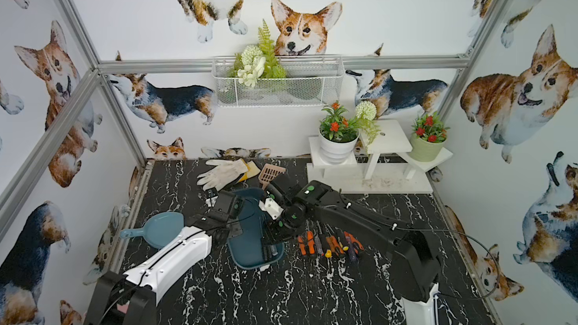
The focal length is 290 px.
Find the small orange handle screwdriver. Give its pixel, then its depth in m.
(335, 242), 0.967 m
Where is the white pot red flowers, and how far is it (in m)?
(338, 134), 0.889 m
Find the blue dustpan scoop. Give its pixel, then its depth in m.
(155, 230), 1.029 m
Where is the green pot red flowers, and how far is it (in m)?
(427, 139), 0.938 m
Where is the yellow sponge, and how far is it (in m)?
(253, 169), 1.191 m
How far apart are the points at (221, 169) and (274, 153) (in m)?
0.245
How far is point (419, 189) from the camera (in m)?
1.111
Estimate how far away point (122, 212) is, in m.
1.111
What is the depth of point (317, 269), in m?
0.926
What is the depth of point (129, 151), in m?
1.183
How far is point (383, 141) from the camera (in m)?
0.987
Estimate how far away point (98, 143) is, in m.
0.949
